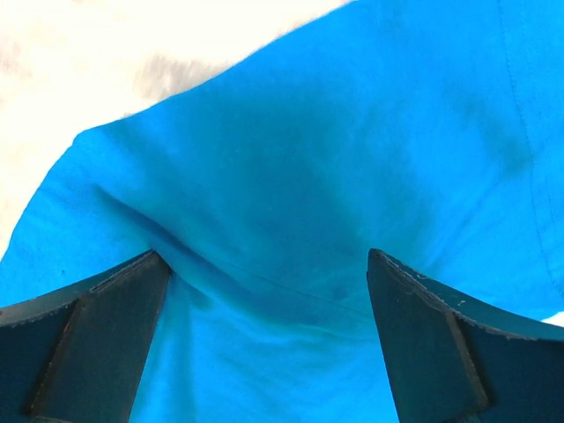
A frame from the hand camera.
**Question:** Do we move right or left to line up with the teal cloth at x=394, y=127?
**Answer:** Right

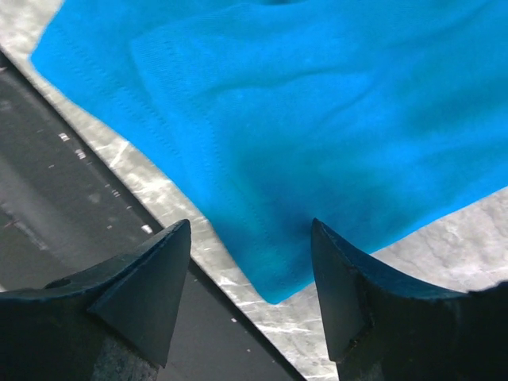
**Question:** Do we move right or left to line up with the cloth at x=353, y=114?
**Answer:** Right

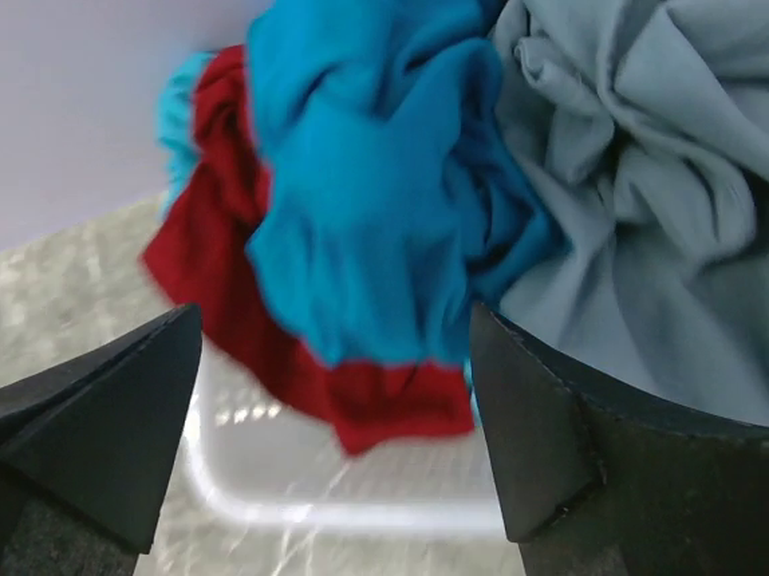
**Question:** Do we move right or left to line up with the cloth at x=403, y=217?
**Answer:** Right

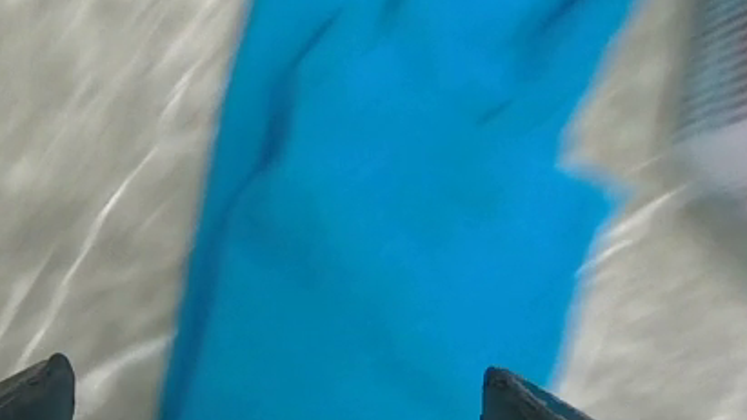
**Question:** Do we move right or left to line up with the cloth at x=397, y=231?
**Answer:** Right

